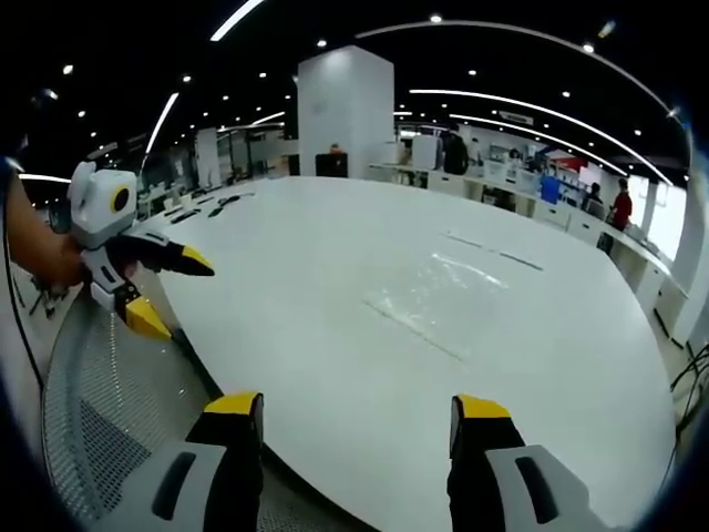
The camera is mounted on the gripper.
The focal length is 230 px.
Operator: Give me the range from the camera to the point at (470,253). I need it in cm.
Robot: 48
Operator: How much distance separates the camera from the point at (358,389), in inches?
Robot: 9
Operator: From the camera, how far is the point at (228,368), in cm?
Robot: 23
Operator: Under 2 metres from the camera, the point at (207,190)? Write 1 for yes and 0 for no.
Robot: 0
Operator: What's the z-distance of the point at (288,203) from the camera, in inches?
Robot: 33
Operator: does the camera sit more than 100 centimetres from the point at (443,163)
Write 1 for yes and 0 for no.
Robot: 1
